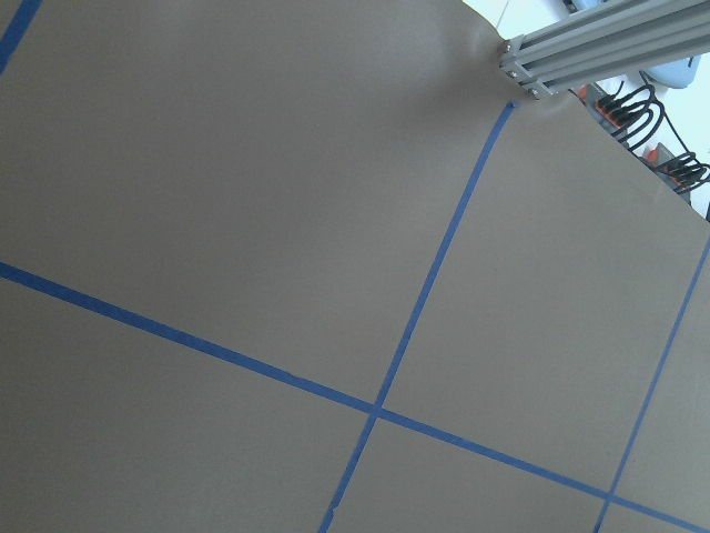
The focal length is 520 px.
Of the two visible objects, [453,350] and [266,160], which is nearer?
[266,160]

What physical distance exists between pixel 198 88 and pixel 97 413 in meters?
0.268

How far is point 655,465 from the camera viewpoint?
2.350ft

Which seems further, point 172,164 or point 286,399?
point 286,399

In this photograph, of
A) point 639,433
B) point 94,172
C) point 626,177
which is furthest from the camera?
point 639,433

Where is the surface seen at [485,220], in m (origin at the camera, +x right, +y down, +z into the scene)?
(0.138, -0.052, 0.547)

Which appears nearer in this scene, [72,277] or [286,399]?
[72,277]

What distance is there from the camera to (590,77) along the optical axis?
48.6 cm

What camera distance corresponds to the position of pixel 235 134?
0.428 meters

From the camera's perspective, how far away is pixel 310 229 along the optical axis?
464mm

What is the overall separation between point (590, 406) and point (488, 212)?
0.969ft

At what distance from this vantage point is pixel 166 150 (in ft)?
1.333

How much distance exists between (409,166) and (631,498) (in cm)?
56.0

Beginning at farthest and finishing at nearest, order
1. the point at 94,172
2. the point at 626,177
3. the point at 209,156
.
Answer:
the point at 626,177
the point at 209,156
the point at 94,172

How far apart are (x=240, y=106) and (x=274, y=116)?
30mm

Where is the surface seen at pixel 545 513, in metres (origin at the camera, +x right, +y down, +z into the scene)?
(0.232, 0.298, 0.630)

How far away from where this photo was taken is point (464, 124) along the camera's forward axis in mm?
524

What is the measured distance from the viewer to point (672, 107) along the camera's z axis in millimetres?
813

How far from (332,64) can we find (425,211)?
0.535 ft

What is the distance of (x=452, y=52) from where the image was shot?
0.508m

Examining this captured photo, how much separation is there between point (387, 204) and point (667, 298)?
44.6cm

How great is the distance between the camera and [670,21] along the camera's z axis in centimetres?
38.5

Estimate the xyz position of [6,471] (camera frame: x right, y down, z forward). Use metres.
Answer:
(-0.258, 0.149, 0.379)
